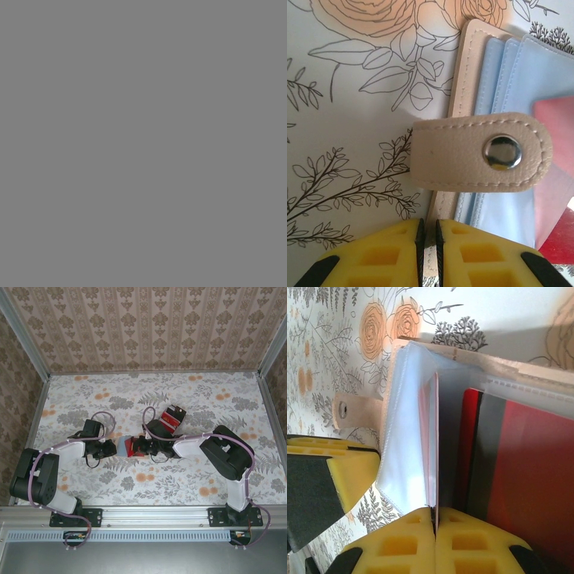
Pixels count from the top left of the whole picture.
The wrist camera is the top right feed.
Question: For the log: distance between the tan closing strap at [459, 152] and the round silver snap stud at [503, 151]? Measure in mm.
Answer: About 11 mm

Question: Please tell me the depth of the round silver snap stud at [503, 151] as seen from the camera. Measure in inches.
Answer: About 2.2 in

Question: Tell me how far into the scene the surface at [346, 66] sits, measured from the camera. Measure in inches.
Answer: About 2.8 in

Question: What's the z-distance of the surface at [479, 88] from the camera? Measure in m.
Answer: About 0.092 m

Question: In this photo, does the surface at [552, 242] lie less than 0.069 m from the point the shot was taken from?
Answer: No

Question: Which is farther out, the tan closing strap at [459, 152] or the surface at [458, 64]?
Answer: The surface at [458, 64]

